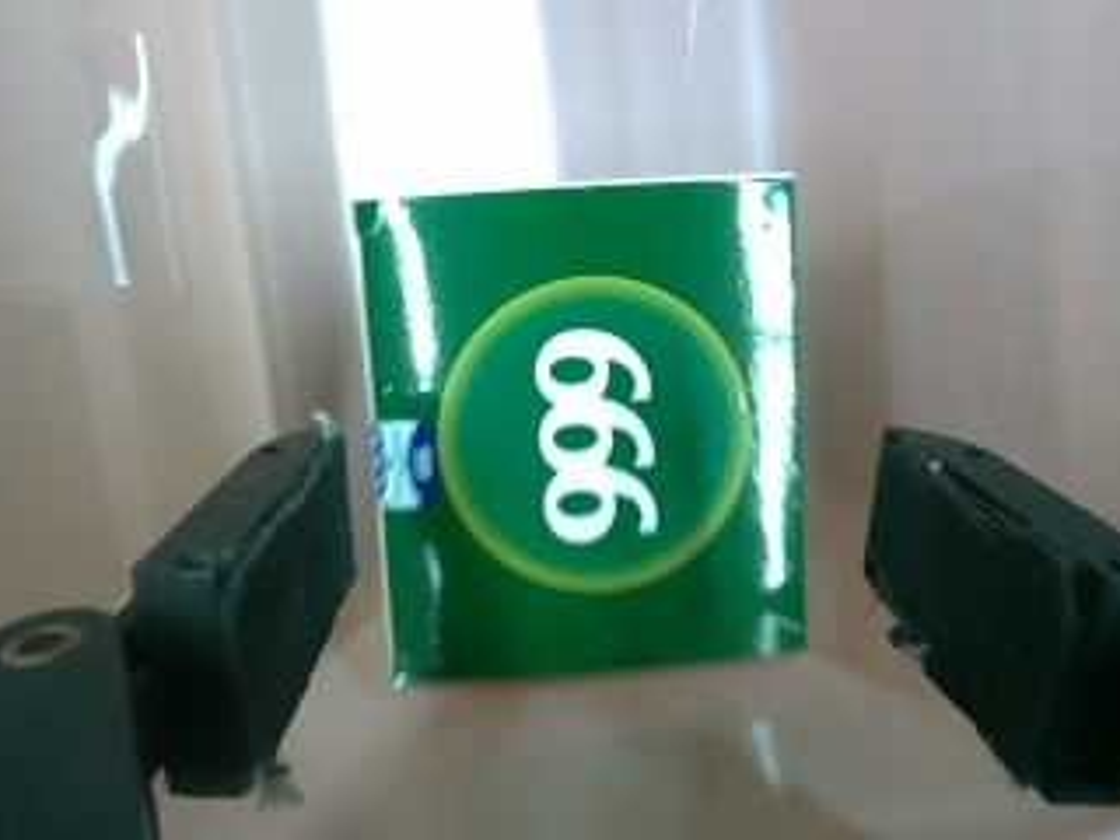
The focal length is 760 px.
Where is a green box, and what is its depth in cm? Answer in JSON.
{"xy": [582, 306], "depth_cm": 12.9}
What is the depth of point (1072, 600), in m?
0.07
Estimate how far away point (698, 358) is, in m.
0.13
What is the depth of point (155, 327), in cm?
19.9
